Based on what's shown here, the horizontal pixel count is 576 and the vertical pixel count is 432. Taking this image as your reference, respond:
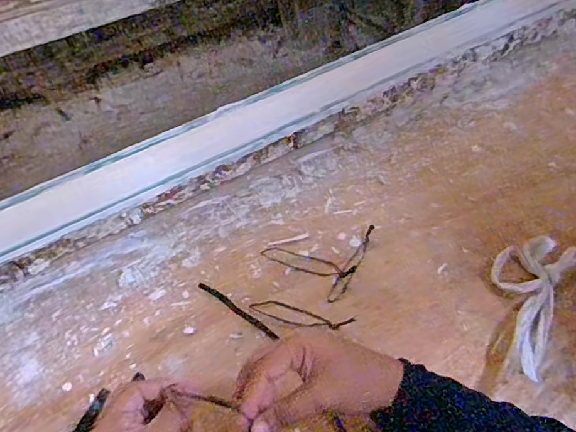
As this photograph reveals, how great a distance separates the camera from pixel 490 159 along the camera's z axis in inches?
25.32

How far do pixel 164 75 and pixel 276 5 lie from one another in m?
0.671

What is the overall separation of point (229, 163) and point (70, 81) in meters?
2.048

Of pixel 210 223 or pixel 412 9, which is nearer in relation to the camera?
pixel 210 223

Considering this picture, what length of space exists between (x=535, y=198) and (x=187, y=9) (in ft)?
7.227

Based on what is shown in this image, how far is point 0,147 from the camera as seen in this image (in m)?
2.284

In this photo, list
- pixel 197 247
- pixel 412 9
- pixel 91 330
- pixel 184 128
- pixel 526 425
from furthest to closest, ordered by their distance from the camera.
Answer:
pixel 412 9 > pixel 184 128 > pixel 197 247 > pixel 91 330 > pixel 526 425

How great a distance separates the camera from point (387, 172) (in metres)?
0.651

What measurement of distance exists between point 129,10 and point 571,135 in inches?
47.36

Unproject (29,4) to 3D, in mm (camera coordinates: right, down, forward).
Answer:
(-663, -545, 1257)

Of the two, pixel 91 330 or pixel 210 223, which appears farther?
pixel 210 223

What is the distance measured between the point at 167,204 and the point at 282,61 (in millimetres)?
2058

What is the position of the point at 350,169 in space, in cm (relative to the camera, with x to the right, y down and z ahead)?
(8.7, -6.5, 66.1)

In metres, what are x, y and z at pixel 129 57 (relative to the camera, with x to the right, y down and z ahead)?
(-0.788, -0.791, 2.411)

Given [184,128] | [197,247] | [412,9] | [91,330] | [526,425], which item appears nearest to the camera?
[526,425]

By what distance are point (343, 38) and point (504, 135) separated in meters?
1.850

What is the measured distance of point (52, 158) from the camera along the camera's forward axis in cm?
239.3

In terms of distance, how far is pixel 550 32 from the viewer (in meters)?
0.811

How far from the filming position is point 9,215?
0.640m

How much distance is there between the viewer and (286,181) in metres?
0.658

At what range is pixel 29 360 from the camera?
52.3 centimetres

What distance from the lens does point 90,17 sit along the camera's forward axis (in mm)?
1348

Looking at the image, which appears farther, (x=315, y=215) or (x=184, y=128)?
(x=184, y=128)
